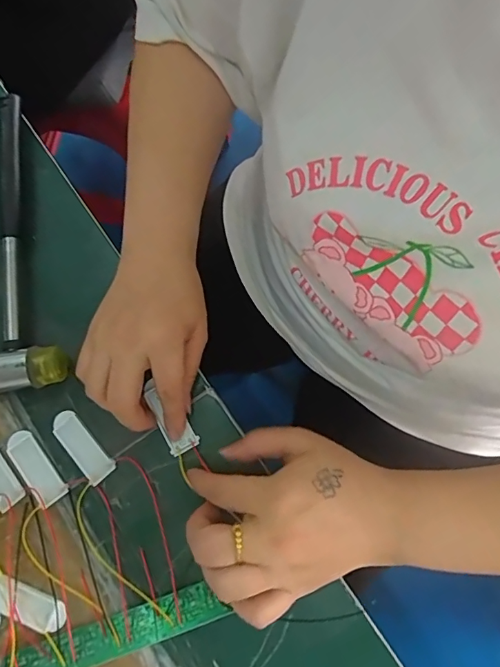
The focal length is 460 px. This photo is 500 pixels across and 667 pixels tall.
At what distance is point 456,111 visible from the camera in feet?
0.69

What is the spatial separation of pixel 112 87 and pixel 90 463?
1.885 ft

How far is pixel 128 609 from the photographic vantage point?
30.6cm

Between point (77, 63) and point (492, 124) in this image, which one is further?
point (77, 63)

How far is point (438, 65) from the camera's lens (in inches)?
8.11

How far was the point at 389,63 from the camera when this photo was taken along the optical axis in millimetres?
218

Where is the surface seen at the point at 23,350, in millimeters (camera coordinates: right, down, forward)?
(-165, 12, 331)

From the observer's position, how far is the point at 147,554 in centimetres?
32.1

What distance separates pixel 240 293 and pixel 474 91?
1.987 ft

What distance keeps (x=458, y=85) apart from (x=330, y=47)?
2.51 inches

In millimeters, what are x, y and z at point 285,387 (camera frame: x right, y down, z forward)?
(58, 90, 778)

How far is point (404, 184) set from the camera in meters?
0.24

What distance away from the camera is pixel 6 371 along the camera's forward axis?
1.051ft

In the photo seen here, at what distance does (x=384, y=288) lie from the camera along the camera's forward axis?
272mm

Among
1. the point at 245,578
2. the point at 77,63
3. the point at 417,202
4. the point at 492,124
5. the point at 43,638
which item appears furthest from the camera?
the point at 77,63

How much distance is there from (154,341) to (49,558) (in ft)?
0.56

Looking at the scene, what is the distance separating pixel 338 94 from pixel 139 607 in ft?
1.09

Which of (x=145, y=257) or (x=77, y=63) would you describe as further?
(x=77, y=63)

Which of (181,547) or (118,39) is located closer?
(181,547)

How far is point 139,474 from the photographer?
33.0 cm

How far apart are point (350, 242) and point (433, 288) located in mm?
51

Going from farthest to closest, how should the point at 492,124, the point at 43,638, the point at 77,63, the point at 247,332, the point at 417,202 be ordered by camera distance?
the point at 247,332, the point at 77,63, the point at 43,638, the point at 417,202, the point at 492,124

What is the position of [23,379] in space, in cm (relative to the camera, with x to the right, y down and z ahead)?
(-16.3, 3.3, 32.6)
